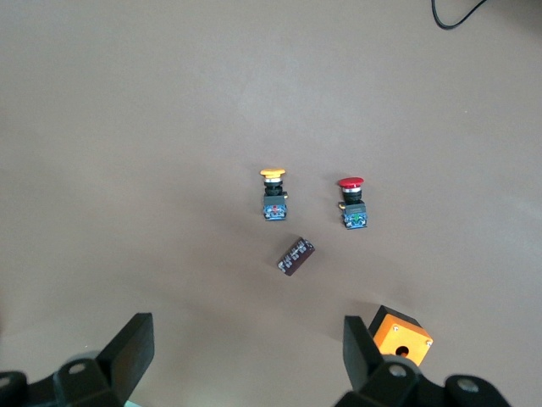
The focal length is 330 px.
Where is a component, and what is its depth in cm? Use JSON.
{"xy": [301, 249], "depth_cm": 52.8}
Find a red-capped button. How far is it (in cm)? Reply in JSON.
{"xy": [351, 182], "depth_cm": 50.9}
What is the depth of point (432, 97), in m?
0.511
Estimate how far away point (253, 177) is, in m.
0.535
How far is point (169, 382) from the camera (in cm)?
59.8
